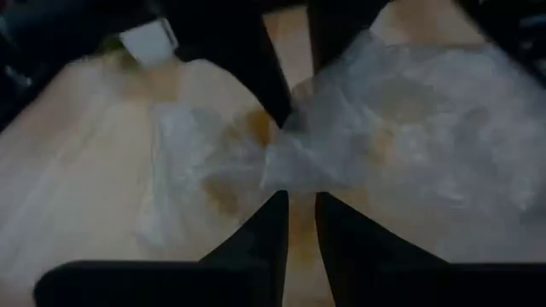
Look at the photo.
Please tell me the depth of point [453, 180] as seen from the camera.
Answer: Looks like 0.213 meters.
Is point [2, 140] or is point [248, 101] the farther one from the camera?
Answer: Point [2, 140] sits farther back.
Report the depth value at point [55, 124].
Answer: Estimated at 0.433 meters.
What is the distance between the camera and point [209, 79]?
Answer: Estimated at 0.411 meters.
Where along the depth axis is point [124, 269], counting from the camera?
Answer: That's 0.034 meters.
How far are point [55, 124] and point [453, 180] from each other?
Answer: About 0.538 meters.
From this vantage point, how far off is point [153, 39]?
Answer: That's 0.445 meters.
